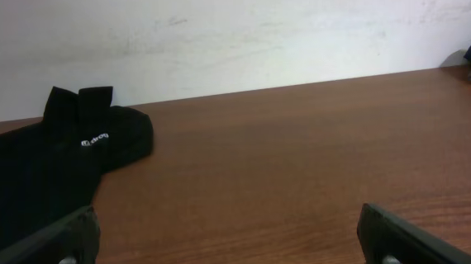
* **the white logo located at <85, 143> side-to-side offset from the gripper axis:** 244 mm left
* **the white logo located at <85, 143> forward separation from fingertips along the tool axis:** 319 mm
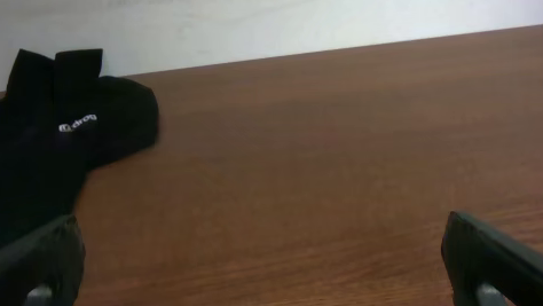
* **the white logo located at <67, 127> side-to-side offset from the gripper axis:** 243 mm left
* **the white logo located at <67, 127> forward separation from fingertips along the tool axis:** 322 mm
